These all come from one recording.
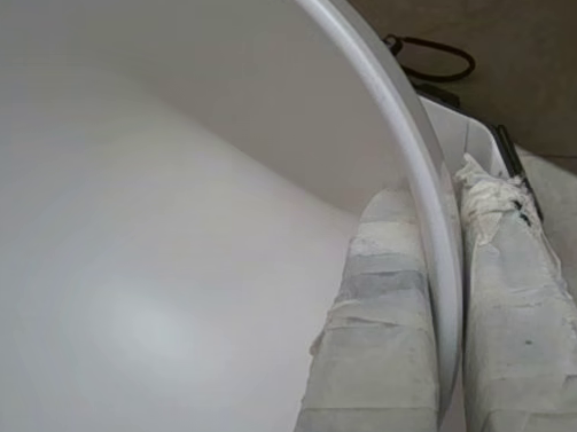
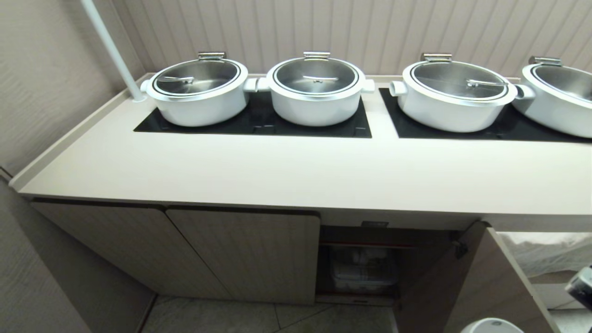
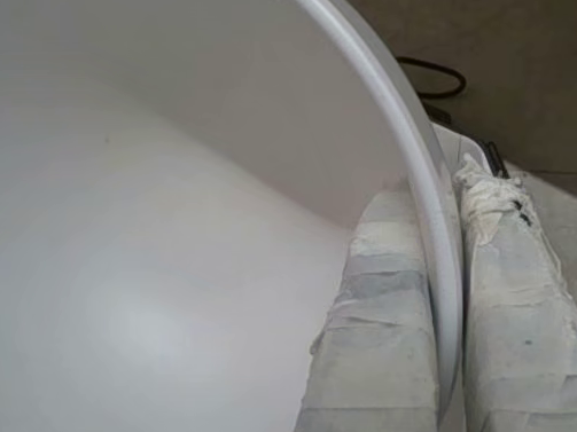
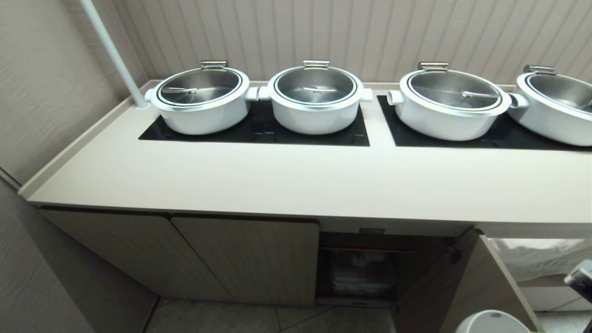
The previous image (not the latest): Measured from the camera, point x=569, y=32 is 1.080 m away.
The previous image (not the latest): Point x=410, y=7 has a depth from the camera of 1.182 m.
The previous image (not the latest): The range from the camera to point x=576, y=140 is 1.083 m.
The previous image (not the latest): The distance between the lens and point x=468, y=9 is 1.143 m.
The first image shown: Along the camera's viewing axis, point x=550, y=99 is 1.060 m out.
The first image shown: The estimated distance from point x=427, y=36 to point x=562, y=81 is 0.220 m.
